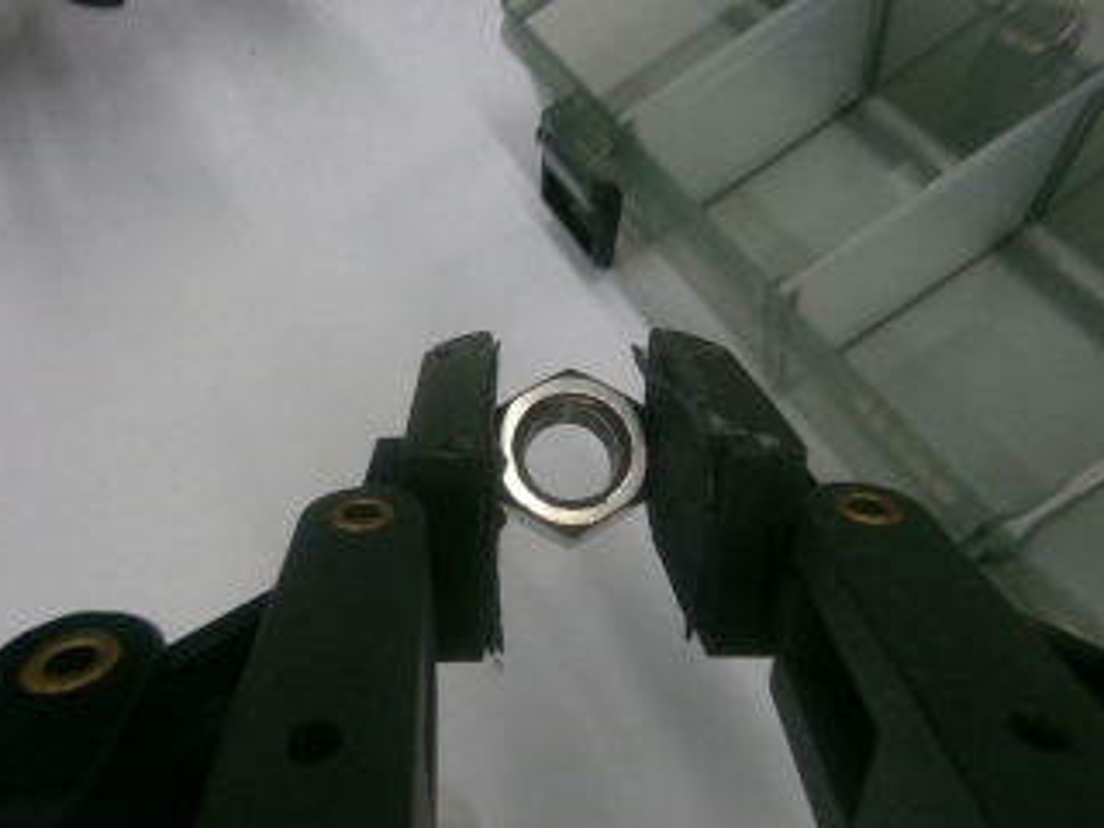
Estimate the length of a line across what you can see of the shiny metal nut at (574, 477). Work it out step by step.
Real size ~ 2.0 cm
Endpoints: (574, 374), (574, 539)
Apparent size = 539 - 374 = 165 px
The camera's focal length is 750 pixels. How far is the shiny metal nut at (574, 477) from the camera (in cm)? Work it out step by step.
Depth = focal length * real size / apparent size = 750 * 2.0 / 165 = 9.1 cm
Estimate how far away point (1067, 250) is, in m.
0.151
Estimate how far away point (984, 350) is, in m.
0.149
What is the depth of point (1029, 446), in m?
0.141
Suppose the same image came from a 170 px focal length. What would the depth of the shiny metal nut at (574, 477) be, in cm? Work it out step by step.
Depth = focal length * real size / apparent size = 170 * 2.0 / 165 = 2.1 cm
